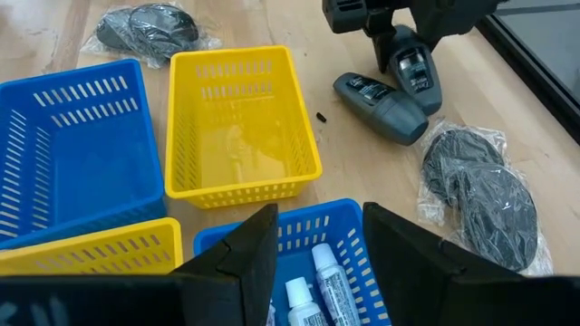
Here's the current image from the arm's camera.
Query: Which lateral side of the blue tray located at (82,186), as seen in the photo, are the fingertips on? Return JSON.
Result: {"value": "right"}
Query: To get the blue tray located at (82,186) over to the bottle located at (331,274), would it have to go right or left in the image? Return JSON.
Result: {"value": "right"}
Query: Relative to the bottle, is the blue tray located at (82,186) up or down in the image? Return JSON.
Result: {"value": "up"}
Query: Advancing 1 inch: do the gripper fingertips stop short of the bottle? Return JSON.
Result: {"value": true}
